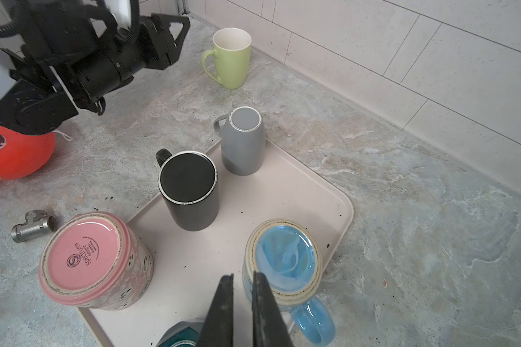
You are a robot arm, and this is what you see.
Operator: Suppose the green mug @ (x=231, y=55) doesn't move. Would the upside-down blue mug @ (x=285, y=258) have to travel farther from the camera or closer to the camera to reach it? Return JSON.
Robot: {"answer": "farther"}
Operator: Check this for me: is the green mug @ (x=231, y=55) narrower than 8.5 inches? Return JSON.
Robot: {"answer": true}
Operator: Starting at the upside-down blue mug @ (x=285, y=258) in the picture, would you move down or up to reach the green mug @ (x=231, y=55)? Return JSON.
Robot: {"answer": "up"}
